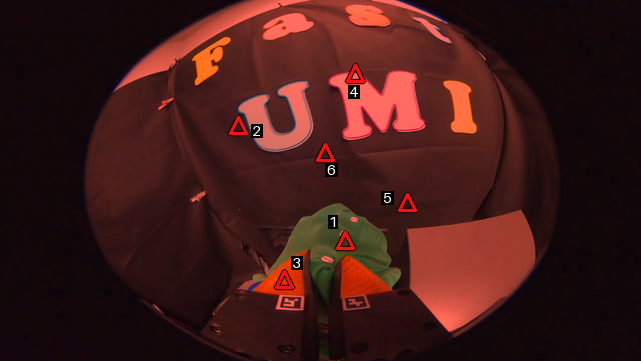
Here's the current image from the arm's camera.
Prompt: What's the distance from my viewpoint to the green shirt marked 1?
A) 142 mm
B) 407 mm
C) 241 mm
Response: A) 142 mm

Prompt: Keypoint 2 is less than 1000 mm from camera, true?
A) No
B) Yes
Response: B) Yes

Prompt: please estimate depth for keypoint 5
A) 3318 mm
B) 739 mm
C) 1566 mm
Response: B) 739 mm

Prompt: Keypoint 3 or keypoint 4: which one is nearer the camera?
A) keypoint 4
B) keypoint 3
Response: B) keypoint 3

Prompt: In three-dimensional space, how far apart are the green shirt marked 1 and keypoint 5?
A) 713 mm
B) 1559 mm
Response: A) 713 mm

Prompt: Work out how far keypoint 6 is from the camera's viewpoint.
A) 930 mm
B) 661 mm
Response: B) 661 mm

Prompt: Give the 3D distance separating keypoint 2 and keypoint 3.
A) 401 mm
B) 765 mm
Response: B) 765 mm

